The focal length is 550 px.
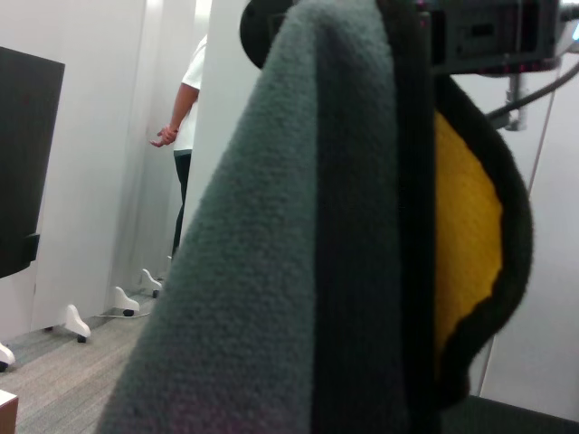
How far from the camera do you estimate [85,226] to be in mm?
2343

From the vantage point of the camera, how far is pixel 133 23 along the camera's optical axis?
2349 millimetres

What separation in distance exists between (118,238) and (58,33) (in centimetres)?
95.4

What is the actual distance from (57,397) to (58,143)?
3.036 ft

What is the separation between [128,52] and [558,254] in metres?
2.153

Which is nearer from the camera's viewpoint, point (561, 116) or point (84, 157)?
point (561, 116)

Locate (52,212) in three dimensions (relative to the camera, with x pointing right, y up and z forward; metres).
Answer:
(-0.947, 0.024, 2.156)

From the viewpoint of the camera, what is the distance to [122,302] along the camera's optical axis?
2.640 metres

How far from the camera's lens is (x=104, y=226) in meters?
2.452

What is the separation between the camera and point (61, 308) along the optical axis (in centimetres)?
233.0

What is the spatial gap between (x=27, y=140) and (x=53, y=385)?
4.419 ft

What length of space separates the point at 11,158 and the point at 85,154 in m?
1.483

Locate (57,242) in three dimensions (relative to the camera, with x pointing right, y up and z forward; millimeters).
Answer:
(-954, -99, 2215)

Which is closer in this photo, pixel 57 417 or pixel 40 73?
pixel 40 73

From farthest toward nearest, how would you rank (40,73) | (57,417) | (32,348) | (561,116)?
(32,348)
(57,417)
(40,73)
(561,116)

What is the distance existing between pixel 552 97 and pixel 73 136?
6.429ft

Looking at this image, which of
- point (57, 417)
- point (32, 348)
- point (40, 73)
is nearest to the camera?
point (40, 73)

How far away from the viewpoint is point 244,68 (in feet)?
2.121

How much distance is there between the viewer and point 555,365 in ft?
1.997

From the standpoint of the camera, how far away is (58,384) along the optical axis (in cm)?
194.2

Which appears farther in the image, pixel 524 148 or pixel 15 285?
pixel 15 285

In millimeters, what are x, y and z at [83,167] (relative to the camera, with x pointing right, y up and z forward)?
(-865, 206, 2253)

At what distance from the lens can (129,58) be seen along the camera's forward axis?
237.0 centimetres
